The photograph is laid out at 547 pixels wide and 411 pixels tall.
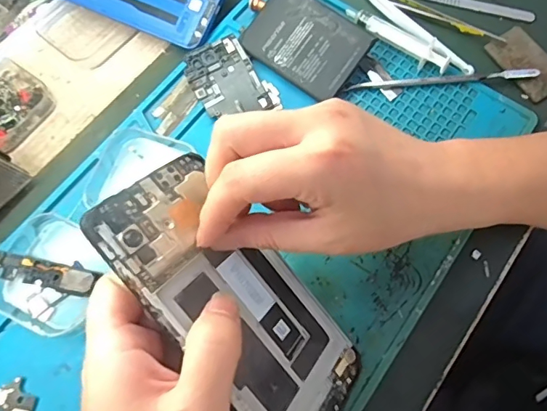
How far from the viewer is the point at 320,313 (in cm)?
28.2

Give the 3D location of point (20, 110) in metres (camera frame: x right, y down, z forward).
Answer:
(-0.183, -0.074, 0.379)

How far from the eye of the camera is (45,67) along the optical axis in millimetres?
397

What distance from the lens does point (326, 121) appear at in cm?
21.5

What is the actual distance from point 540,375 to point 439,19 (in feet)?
1.095

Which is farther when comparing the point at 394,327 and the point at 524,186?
the point at 394,327

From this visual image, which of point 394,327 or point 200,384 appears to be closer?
point 200,384

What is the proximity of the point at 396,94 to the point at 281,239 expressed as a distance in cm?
16.2

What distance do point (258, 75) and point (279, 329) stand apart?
189 millimetres

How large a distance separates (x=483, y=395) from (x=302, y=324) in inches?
11.93

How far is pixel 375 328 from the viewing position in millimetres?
297

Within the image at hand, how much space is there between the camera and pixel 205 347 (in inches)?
8.48

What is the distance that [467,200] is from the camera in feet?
0.765

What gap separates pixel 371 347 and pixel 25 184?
0.873 ft

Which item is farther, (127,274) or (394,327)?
(394,327)

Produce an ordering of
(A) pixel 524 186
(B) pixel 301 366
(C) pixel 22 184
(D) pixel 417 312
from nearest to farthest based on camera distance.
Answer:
(A) pixel 524 186 < (B) pixel 301 366 < (D) pixel 417 312 < (C) pixel 22 184

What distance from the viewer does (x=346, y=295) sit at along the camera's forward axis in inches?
12.07

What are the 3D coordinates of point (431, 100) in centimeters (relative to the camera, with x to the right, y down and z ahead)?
(11.9, -7.8, 32.9)

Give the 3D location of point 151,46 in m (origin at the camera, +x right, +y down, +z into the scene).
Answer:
(-0.096, -0.129, 0.384)

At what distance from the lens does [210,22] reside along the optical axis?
1.200 ft

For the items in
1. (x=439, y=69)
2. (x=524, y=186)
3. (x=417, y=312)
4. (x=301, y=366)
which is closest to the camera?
(x=524, y=186)

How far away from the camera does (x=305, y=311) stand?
0.279 metres

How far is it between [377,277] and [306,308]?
56 mm
